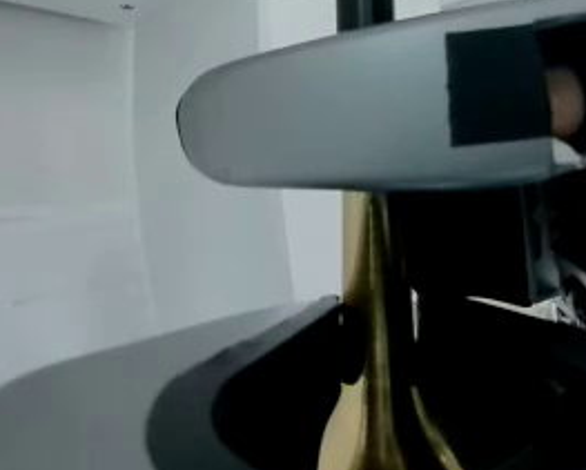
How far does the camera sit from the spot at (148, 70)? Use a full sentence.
Relative to the camera, the spot at (148, 70) sits at a depth of 14.1 inches.
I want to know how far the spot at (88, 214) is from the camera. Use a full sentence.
The spot at (88, 214) is at a depth of 14.7 inches.
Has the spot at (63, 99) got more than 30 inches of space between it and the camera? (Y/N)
N
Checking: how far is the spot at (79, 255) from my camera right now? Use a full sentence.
Relative to the camera, the spot at (79, 255) sits at a depth of 14.6 inches.
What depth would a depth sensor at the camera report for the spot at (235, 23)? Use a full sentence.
The spot at (235, 23) sits 10.3 inches from the camera.
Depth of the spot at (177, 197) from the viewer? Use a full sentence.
The camera's distance to the spot at (177, 197) comes out to 14.4 inches.
